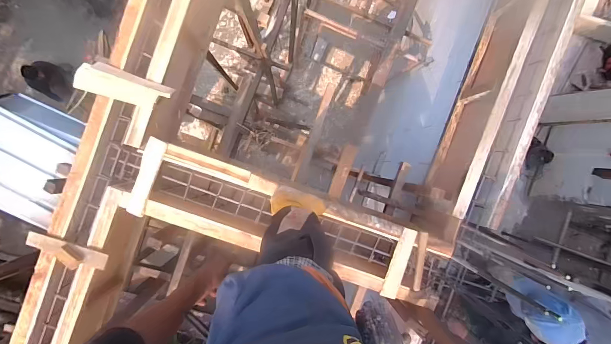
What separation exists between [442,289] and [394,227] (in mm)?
468

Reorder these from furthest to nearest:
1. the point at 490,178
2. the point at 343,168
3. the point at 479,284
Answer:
the point at 343,168 → the point at 479,284 → the point at 490,178

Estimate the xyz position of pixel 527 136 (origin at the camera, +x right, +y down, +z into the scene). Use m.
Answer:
(1.053, -0.168, 1.403)

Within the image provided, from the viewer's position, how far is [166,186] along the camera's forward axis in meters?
1.41

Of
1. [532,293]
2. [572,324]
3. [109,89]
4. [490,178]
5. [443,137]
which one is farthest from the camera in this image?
[443,137]

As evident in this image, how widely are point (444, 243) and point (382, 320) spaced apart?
1.08 m

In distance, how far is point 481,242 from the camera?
135.5cm

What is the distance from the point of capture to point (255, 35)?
173.2cm

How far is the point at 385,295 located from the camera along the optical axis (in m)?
1.40

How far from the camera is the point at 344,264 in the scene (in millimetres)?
1409

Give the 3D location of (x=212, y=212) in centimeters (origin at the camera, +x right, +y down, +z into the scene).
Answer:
(-43.1, 18.7, 138.5)

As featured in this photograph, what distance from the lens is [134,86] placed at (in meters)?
1.25

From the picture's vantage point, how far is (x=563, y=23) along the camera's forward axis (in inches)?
54.19

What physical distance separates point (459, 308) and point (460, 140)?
2.808ft

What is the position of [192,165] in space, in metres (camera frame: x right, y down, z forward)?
(-0.495, -0.029, 1.314)

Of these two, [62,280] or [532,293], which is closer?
[532,293]

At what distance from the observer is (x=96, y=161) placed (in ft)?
4.35

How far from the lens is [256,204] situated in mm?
1708

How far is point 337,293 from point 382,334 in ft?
0.33

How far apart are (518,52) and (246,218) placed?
147.7 cm

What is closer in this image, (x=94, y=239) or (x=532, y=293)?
(x=532, y=293)

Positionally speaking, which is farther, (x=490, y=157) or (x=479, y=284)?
(x=479, y=284)

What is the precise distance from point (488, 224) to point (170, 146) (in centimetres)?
153.7
